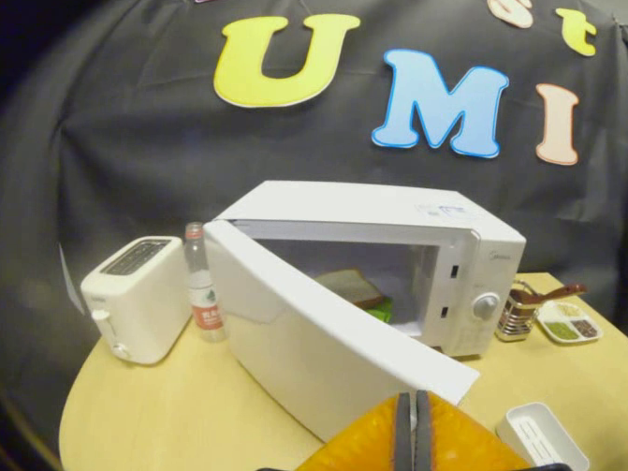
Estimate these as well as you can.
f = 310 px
**Question:** Who is nearer to the camera, the point at (578,132) or the point at (189,259)?
**Answer:** The point at (189,259).

**Question:** From the point at (575,305), how far is the point at (223,113)? Report lengths in centimetres.
**Answer:** 102.7 cm.

**Question:** need distance the point at (189,259) to the point at (578,132)
Report lengths in centimetres.
**Answer:** 112.4 cm.

**Question:** What is the true 3D distance from the point at (534,335) to the point at (556,308)? Report lengths in centimetres.
**Answer:** 13.3 cm.

**Question:** nearer the camera? the point at (223,113) or the point at (534,335)
**Answer:** The point at (534,335).

**Question:** Give me the depth of the point at (380,85). Report lengths in centimetres.
**Answer:** 65.6 cm.

